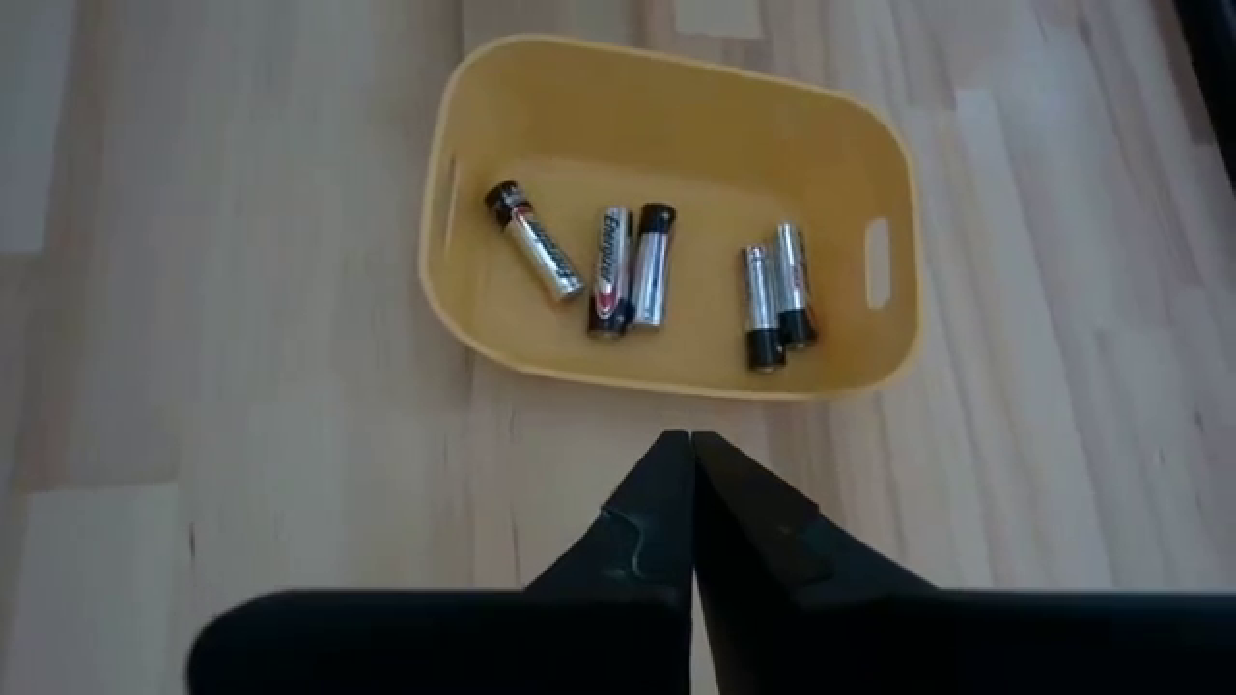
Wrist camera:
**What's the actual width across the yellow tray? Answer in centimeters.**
16.0 cm

